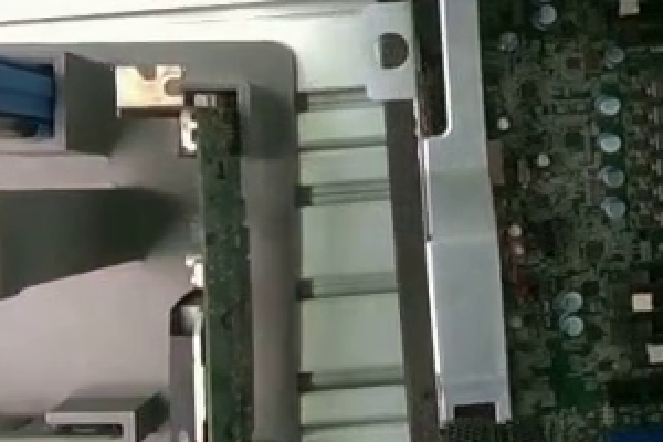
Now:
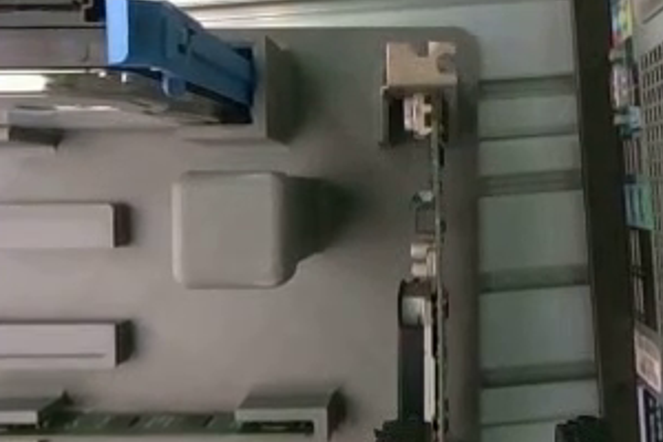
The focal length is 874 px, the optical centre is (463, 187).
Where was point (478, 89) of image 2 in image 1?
[297, 101]
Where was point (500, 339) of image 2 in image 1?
[318, 344]
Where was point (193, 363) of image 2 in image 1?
[17, 367]
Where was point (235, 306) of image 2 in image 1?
[57, 312]
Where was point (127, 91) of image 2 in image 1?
out of view
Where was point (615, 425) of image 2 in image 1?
[422, 429]
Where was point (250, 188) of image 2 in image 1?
out of view
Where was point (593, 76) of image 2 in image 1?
hidden
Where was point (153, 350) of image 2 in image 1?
out of view
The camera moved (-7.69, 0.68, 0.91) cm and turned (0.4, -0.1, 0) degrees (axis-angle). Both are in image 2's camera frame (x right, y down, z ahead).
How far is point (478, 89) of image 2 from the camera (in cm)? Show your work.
Match in image 1: (297, 101)
Lens distortion: small
Corrected for the turn = (297, 101) rotated by (-0.4, 0.1, 0) degrees = (299, 107)
Parallax in x = 299 - 478 = -179 px
Pixels from centre = 299 - 463 = -164 px
Depth = (focal length × move right - pixels from centre × move ahead) / parallax = (874 × (-7.69) - (-164) × 0.91) / (-179) = (-6721.06 - (-149.24)) / (-179) = -6571.82 / (-179) = 36.7 cm
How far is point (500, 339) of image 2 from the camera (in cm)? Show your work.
Match in image 1: (318, 344)
Lens distortion: small
Corrected for the turn = (318, 344) rotated by (-0.4, 0.1, 0) degrees = (319, 350)
Parallax in x = 319 - 500 = -181 px
Pixels from centre = 319 - 463 = -144 px
Depth = (focal length × move right - pixels from centre × move ahead) / parallax = (874 × (-7.69) - (-144) × 0.91) / (-181) = (-6721.06 - (-131.04)) / (-181) = -6590.02 / (-181) = 36.4 cm
